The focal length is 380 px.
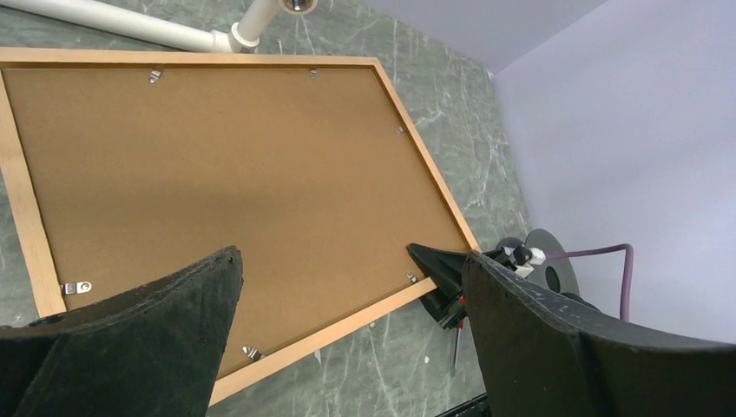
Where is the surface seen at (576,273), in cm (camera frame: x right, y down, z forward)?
(46.4, 13.8, 82.3)

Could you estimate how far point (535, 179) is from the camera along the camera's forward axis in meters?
0.90

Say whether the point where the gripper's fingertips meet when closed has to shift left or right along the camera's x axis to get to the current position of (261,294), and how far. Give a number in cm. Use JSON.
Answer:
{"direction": "left", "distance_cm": 9.2}

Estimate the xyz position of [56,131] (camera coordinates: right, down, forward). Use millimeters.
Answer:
(-260, -66, 310)

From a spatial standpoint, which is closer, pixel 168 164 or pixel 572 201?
pixel 168 164

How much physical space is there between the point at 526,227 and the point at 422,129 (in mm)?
345

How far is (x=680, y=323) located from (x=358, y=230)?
66.5cm

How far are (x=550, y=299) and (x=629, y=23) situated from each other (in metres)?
0.94

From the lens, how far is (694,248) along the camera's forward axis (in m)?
0.67

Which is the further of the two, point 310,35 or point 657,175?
point 657,175

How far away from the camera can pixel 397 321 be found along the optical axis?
51.2cm

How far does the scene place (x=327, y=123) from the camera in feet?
1.54

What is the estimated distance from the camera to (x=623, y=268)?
0.77 metres

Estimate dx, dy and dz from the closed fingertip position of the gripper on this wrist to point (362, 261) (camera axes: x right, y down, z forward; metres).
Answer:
(0.001, 0.038, 0.270)

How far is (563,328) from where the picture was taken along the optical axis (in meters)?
0.07

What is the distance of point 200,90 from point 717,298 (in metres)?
0.87

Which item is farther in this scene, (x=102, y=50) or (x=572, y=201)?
(x=572, y=201)

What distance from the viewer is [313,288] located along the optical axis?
0.38 meters

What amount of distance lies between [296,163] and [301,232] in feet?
0.27

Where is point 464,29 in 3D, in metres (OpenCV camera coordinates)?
(0.216, -0.400, 0.824)

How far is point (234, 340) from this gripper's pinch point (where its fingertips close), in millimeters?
229

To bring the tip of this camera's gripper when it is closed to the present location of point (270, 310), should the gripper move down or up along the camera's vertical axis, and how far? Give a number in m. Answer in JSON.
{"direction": "down", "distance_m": 0.076}

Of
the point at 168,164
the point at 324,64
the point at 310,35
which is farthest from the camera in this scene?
the point at 310,35

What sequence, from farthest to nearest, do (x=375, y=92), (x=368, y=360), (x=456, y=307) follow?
(x=375, y=92) > (x=368, y=360) > (x=456, y=307)

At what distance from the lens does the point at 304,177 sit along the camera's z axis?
41.9 cm

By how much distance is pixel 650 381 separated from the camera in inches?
2.02

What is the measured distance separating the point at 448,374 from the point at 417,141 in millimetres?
341
